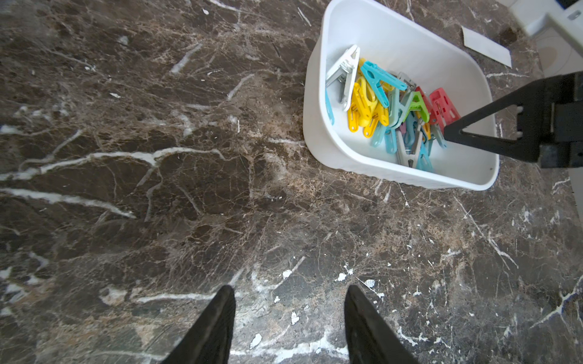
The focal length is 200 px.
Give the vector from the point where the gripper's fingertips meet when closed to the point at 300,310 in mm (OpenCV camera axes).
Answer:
(12, 67, 104)

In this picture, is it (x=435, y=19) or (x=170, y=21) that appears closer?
(x=170, y=21)

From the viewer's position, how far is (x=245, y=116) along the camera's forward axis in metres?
0.209

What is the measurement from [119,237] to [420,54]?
364mm

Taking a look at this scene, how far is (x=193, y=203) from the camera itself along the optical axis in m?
0.181

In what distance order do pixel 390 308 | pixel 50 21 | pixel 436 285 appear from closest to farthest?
pixel 50 21
pixel 390 308
pixel 436 285

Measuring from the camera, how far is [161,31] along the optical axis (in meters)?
0.192

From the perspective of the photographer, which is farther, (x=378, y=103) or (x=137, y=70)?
(x=378, y=103)

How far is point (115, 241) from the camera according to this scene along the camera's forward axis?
0.157m

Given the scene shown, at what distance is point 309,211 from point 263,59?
0.165 m

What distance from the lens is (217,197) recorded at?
0.617 ft

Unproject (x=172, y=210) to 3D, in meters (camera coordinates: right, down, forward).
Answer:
(-0.099, 0.023, 0.174)

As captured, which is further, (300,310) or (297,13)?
(297,13)

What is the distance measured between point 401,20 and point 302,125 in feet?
0.483

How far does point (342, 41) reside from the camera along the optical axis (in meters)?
0.241

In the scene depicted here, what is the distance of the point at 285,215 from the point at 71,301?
17.1cm

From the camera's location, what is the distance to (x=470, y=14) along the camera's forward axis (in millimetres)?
405

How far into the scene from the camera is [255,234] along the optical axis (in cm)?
19.5

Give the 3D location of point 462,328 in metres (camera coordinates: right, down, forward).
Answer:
(0.232, 0.182, 0.270)

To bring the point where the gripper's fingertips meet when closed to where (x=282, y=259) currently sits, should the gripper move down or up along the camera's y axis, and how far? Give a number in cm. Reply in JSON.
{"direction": "down", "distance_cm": 2.1}

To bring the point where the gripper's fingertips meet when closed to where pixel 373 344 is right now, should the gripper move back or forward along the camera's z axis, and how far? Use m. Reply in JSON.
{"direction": "back", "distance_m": 0.030}

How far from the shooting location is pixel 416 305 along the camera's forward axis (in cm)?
24.8

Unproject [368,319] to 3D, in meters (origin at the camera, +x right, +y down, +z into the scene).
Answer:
(0.029, 0.046, 0.072)

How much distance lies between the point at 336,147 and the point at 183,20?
0.631ft

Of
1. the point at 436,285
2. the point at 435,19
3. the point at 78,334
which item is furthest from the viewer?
the point at 435,19

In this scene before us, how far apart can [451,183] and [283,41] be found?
9.19 inches

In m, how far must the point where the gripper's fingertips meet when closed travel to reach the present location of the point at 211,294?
0.111
